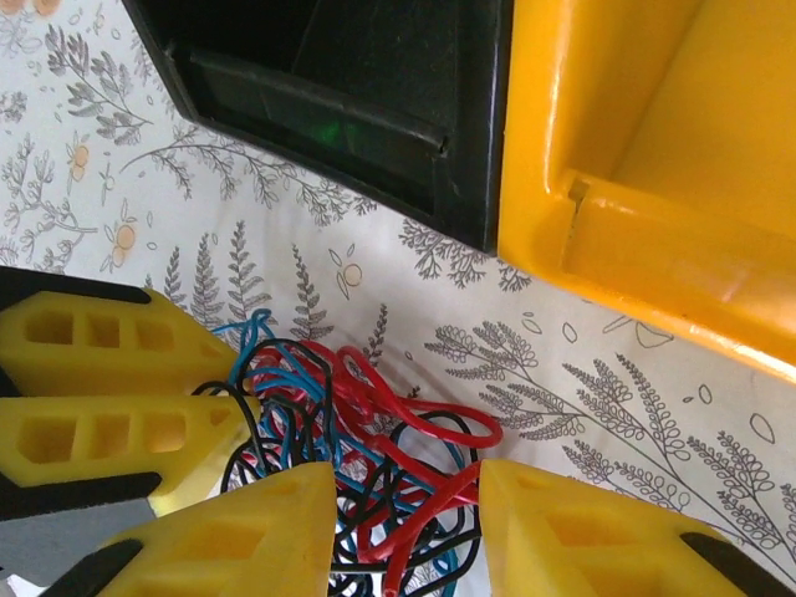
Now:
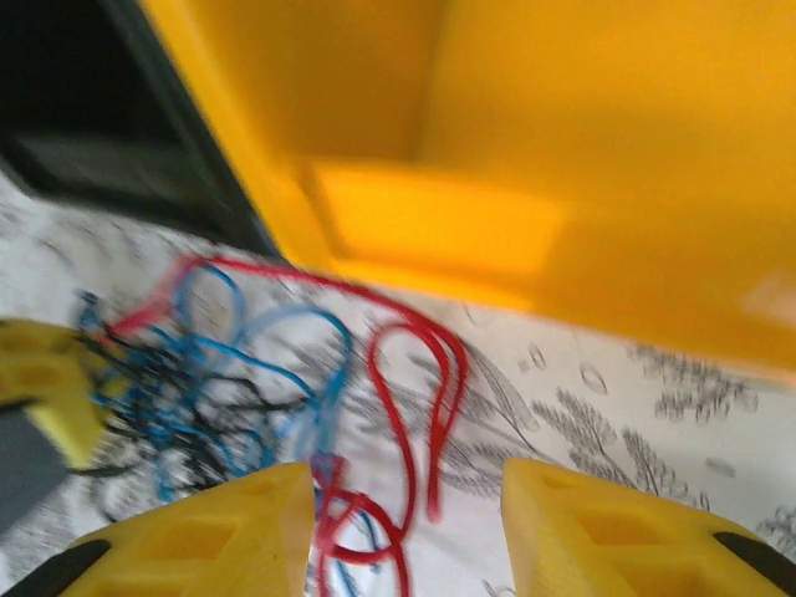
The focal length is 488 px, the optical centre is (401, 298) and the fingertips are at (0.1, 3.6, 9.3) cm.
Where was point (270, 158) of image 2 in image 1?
[557, 172]
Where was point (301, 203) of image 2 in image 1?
[566, 219]
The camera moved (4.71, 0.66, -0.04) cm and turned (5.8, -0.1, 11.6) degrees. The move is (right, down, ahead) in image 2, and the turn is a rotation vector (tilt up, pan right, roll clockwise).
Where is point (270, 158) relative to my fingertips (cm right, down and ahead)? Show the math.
Match in image 1: (557, 172)
Lens distortion: small
Without the rotation = (557, 172) rotated by (-5.8, 0.1, -11.6) degrees = (531, 195)
Disparity in x = 531 - 270 = 261 px
Pixels from centre = 531 - 401 = 130 px
Depth = (focal length × move right - pixels from centre × move ahead) / disparity = (488 × 4.71 - 130 × (-0.04)) / 261 = (2298.48 - (-5.2)) / 261 = 2303.68 / 261 = 8.8 cm
Right of the camera = (x - centre x) × depth / focal length = (270 - 401) × 8.8 / 488 = -2.4 cm
Down from the camera = (y - centre y) × depth / focal length = (158 - 298) × 8.8 / 488 = -2.5 cm
Offset = (right, down, depth) - fingertips = (-2.4, -2.5, 8.8) - (0.1, 3.6, 9.3) = (-2.5, -6.1, -0.5) cm
Between the fingers? no
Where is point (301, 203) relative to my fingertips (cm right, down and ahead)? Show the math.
Match in image 1: (566, 219)
Lens distortion: small
Without the rotation = (566, 219) rotated by (-5.8, 0.1, -11.6) degrees = (551, 238)
Disparity in x = 551 - 301 = 250 px
Pixels from centre = 551 - 401 = 150 px
Depth = (focal length × move right - pixels from centre × move ahead) / disparity = (488 × 4.71 - 150 × (-0.04)) / 250 = (2298.48 - (-6)) / 250 = 2304.48 / 250 = 9.2 cm
Right of the camera = (x - centre x) × depth / focal length = (301 - 401) × 9.2 / 488 = -1.9 cm
Down from the camera = (y - centre y) × depth / focal length = (203 - 298) × 9.2 / 488 = -1.8 cm
Offset = (right, down, depth) - fingertips = (-1.9, -1.8, 9.2) - (0.1, 3.6, 9.3) = (-2.0, -5.4, -0.1) cm
Between the fingers? no
